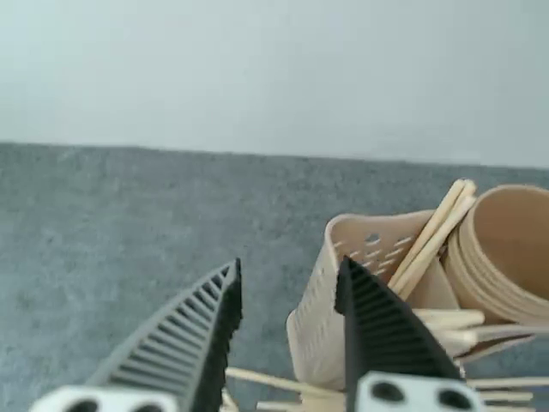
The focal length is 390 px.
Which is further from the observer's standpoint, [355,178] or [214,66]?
[355,178]

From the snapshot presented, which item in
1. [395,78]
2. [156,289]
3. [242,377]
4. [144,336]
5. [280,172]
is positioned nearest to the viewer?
[144,336]

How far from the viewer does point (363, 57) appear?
36.2cm

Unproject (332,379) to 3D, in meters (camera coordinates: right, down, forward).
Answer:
(0.044, 0.127, 0.285)

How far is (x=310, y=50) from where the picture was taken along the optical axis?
35.3cm

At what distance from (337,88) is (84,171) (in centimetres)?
27.7

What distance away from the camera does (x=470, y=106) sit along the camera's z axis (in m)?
0.415

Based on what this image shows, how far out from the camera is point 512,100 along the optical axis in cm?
41.2

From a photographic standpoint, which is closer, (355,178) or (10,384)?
(10,384)

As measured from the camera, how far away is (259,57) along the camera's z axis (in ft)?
1.172

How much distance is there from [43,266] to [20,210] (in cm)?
7.0

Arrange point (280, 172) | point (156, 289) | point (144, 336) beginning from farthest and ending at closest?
point (280, 172) → point (156, 289) → point (144, 336)

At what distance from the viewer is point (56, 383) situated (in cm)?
29.0

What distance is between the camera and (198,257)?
1.204 ft

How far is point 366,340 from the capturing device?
0.092 meters

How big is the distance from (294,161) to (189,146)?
123mm

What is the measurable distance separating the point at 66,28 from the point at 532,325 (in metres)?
0.392

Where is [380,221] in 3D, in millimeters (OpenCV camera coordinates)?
(64, 9, 230)

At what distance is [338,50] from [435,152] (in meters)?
0.195

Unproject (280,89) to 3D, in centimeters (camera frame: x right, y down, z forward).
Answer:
(0.8, -11.6, 38.6)

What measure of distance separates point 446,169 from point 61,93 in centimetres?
43.7

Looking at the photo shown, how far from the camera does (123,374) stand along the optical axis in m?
0.081

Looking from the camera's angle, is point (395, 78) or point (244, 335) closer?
point (244, 335)
